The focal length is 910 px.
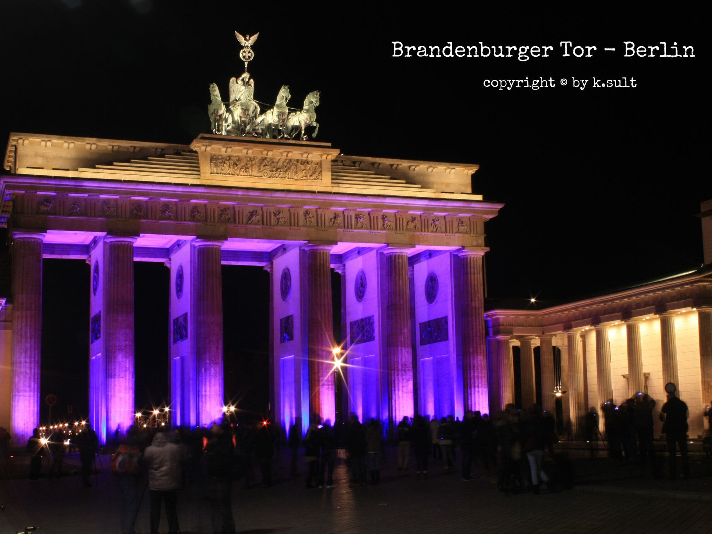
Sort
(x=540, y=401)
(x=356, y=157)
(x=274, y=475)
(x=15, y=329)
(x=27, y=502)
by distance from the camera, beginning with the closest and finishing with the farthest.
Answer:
(x=27, y=502) < (x=274, y=475) < (x=15, y=329) < (x=356, y=157) < (x=540, y=401)

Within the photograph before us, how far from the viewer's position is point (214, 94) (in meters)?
50.0

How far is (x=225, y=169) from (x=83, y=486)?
25.2 meters

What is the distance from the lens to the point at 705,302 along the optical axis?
39869 millimetres

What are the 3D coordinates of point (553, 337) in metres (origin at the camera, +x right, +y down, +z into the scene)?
(12.03, 4.31, 55.56)

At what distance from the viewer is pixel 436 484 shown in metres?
23.5

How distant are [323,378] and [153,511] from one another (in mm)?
34483

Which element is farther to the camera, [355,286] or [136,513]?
[355,286]

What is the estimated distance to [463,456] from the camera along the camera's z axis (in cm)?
2359

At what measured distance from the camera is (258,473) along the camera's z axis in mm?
29845

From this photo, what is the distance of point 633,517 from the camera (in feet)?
50.1

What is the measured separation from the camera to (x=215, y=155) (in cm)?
4866

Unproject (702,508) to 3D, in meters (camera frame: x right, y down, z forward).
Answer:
(6.00, 4.19, 15.83)

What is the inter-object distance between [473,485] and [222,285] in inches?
2063

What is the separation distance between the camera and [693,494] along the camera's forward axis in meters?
17.2

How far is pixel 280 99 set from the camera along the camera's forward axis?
5050cm

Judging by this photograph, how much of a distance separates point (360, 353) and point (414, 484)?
3097 cm

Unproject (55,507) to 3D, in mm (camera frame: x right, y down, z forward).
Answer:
(-6792, 5434, 20659)

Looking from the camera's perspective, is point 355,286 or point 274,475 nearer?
point 274,475

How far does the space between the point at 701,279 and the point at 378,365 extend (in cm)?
1905

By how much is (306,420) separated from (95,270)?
558 inches

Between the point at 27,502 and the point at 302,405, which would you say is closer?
the point at 27,502

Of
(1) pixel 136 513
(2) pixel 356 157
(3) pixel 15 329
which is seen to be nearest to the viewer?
(1) pixel 136 513
